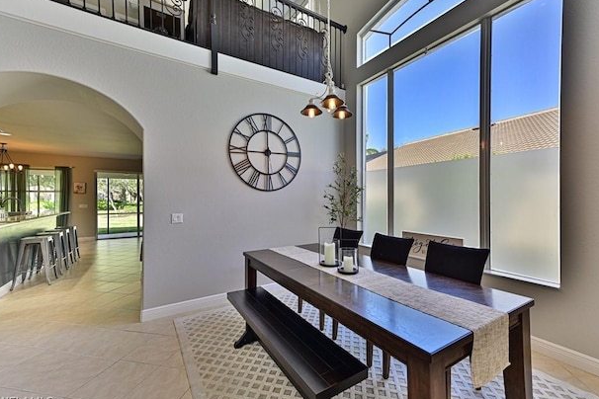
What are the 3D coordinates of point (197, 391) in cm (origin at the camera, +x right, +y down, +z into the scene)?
(-72, 135, 183)

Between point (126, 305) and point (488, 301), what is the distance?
3809 mm

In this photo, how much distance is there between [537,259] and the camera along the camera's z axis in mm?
2361

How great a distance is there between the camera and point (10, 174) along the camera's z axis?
743 centimetres

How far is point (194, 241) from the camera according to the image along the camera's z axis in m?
3.23

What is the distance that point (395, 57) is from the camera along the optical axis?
12.0 feet

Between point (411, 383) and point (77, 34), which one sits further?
point (77, 34)

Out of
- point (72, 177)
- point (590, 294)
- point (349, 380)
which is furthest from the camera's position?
point (72, 177)

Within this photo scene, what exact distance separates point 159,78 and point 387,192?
10.7 feet

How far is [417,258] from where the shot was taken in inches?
131

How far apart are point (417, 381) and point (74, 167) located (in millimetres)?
10275

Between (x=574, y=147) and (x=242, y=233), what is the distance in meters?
3.47

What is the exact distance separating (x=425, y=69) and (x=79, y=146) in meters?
7.93

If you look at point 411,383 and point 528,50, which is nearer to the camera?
point 411,383

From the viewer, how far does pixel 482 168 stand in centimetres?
274

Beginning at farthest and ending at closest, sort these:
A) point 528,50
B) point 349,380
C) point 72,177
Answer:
point 72,177 > point 528,50 > point 349,380

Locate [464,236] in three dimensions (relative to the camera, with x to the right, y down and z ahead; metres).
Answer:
(1.85, 0.42, 2.93)

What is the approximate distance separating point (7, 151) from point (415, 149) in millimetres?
10194

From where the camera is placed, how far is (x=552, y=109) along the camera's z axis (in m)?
2.28

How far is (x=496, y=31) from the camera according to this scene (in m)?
2.66

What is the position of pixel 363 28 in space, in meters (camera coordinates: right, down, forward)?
(1.03, -2.76, 4.28)

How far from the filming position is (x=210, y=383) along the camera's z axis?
191 cm

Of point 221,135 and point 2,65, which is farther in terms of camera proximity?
point 221,135
